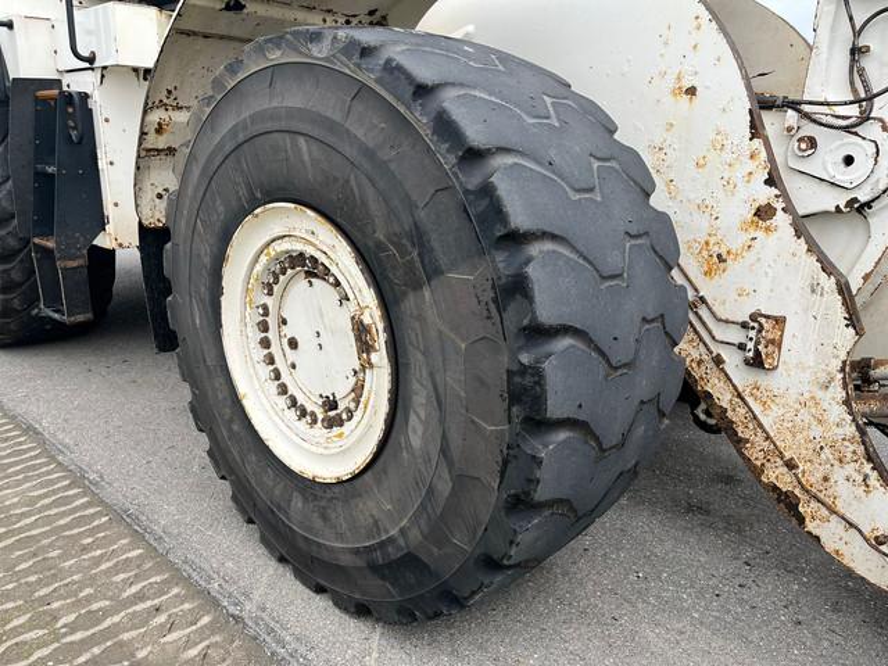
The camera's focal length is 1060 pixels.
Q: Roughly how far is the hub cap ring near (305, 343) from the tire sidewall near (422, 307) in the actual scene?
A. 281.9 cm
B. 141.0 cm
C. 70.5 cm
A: C
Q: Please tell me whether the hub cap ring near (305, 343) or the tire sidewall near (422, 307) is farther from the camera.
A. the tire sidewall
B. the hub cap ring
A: B
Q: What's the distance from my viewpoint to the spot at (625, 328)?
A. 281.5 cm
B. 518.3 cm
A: A
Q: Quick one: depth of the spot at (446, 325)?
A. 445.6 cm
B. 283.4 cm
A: B
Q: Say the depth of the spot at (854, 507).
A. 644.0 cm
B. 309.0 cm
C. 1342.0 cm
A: B
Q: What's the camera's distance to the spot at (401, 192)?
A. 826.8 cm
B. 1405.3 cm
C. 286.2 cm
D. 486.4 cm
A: C
